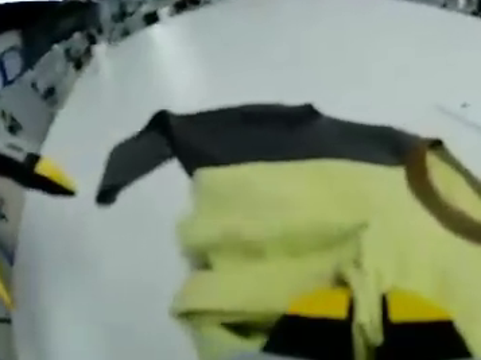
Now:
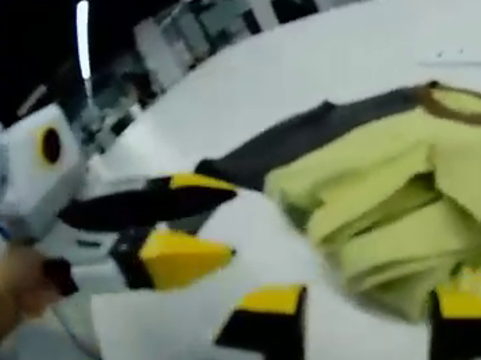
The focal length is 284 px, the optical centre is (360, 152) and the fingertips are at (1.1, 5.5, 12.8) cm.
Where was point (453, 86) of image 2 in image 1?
[455, 159]
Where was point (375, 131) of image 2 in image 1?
[335, 174]
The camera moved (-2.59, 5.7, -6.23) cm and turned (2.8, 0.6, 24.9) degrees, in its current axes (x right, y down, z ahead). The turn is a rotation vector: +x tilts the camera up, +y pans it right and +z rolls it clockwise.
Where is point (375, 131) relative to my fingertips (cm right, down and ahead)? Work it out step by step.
In image 1: (335, 174)
Lens distortion: small
Corrected for the turn = (335, 174) rotated by (-2.8, -0.6, -24.9) degrees = (347, 197)
Parallax in y = 197 - 131 = 66 px
Pixels from centre = 197 - 152 = 45 px
Depth = (focal length × move down - pixels from centre × move ahead) / parallax = (284 × 5.7 - 45 × (-6.23)) / 66 = (1618.8 - (-280.35)) / 66 = 1899.15 / 66 = 28.8 cm
Right of the camera = (x - centre x) × depth / focal length = (375 - 360) × 28.8 / 284 = 1.5 cm
Down from the camera = (y - centre y) × depth / focal length = (131 - 152) × 28.8 / 284 = -2.1 cm
Offset = (right, down, depth) - fingertips = (1.5, -2.1, 28.8) - (1.1, 5.5, 12.8) = (0.4, -7.6, 16.0) cm
Would closing now pinch that exact spot? no
